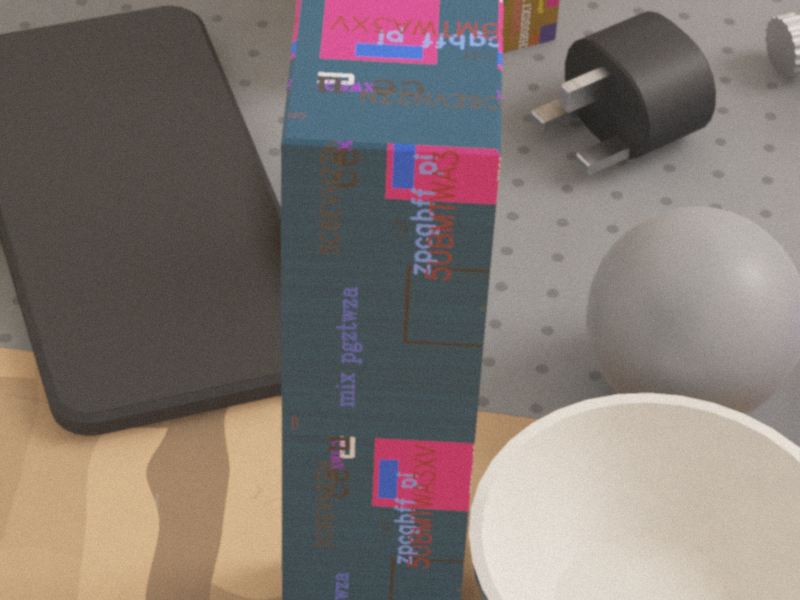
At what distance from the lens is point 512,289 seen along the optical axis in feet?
2.10

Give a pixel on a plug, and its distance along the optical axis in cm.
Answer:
(632,90), 65.7 cm

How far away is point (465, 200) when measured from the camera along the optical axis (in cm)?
41.6

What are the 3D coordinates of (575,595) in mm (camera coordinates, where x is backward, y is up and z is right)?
(-561, -72, 43)

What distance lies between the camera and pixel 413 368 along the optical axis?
1.473 ft

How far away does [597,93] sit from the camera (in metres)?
0.66

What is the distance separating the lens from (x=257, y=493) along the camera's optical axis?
0.58 m

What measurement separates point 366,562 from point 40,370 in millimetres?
146

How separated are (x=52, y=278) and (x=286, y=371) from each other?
0.619 feet

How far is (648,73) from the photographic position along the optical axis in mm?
657

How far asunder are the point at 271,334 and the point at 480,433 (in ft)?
0.20

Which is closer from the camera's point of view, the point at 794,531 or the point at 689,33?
the point at 794,531

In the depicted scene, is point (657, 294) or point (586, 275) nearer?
point (657, 294)

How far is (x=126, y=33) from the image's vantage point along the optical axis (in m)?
0.70

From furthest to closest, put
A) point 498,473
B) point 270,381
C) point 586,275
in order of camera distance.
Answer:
1. point 586,275
2. point 270,381
3. point 498,473

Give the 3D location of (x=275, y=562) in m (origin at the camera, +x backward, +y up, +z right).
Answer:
(-0.570, -0.065, -0.031)

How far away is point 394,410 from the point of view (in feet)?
1.50

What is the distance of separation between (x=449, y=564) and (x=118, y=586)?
0.11 m
